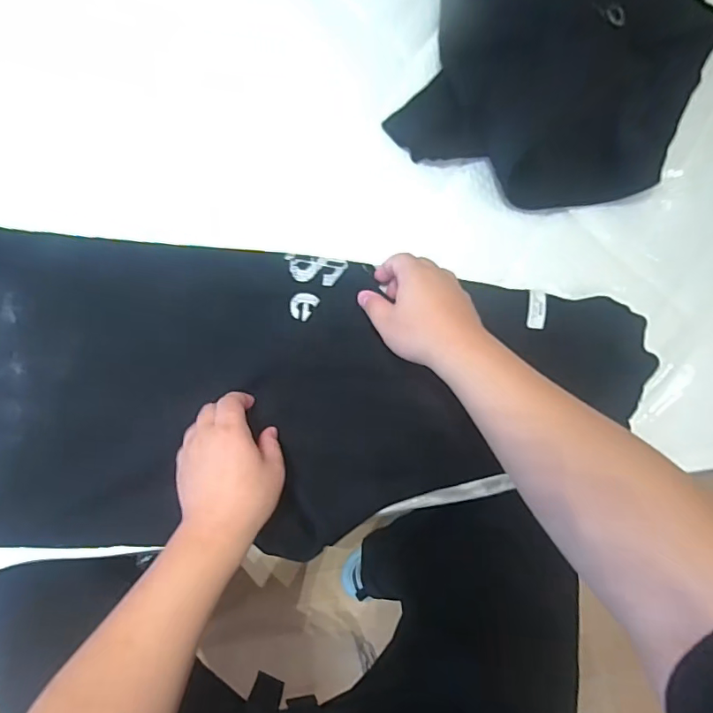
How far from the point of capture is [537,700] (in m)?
0.45

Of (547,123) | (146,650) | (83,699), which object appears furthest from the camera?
(547,123)

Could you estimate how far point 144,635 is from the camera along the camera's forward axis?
0.945 ft

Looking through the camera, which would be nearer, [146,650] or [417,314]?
[146,650]

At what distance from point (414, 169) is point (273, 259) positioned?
18.5cm

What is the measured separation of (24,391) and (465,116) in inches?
20.13

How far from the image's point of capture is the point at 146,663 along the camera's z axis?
0.28m

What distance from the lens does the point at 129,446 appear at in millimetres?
445

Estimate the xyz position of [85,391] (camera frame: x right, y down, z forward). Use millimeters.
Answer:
(-256, 35, 436)

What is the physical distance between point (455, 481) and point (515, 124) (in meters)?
0.36

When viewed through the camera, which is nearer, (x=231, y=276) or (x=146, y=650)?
(x=146, y=650)

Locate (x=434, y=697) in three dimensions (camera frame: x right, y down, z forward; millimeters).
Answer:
(74, 333, 454)

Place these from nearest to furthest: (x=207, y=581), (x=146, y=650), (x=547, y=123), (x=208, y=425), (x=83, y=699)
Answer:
(x=83, y=699) → (x=146, y=650) → (x=207, y=581) → (x=208, y=425) → (x=547, y=123)

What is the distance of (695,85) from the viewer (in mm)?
622

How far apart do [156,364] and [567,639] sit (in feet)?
1.60

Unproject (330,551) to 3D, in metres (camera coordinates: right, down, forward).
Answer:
(-0.055, 0.390, 0.935)

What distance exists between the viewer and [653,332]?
552 millimetres

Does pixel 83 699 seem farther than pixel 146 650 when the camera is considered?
No

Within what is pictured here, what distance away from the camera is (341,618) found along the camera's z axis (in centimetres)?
91.4

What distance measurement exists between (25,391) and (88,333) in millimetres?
78

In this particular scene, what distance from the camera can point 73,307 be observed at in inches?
17.46

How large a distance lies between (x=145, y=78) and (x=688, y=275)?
660mm

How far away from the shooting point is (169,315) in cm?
47.0
